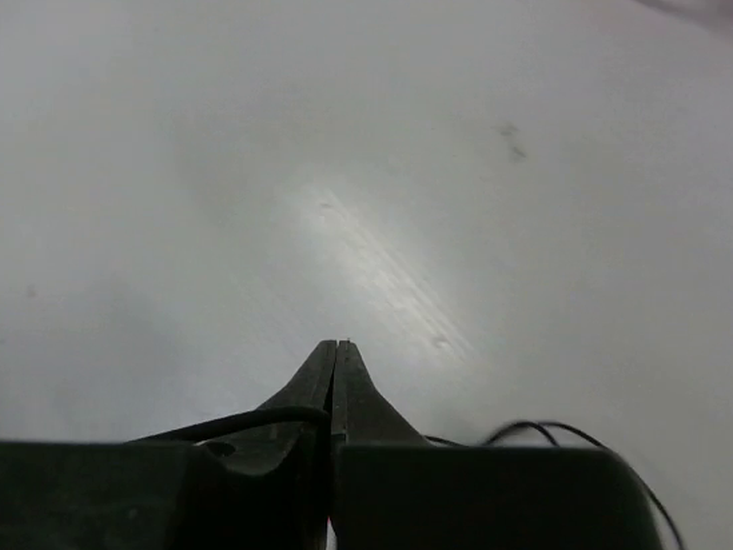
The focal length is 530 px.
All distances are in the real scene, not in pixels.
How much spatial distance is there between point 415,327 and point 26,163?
31.9 centimetres

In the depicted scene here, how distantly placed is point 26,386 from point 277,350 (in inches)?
7.19

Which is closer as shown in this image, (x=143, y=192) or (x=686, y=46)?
(x=686, y=46)

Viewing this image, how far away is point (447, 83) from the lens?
0.32 meters

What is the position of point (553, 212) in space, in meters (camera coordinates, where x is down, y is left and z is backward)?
(-0.034, -0.101, -0.286)

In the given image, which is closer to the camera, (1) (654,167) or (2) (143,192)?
(1) (654,167)

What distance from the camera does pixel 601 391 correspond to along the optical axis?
10.25 inches

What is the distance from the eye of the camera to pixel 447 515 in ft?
0.10

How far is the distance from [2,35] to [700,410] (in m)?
0.56

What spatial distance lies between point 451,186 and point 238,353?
0.16 meters

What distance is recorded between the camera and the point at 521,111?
0.996 ft

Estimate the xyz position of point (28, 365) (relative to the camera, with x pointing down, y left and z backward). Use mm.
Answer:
(61, 229, -346)

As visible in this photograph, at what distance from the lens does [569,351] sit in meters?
0.27

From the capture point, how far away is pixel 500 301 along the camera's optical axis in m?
0.28

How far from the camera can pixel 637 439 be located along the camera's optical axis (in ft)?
0.82

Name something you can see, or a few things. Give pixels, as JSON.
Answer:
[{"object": "thin black cable", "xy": [240, 426]}]

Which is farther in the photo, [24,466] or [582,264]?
[582,264]

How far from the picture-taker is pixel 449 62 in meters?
0.32
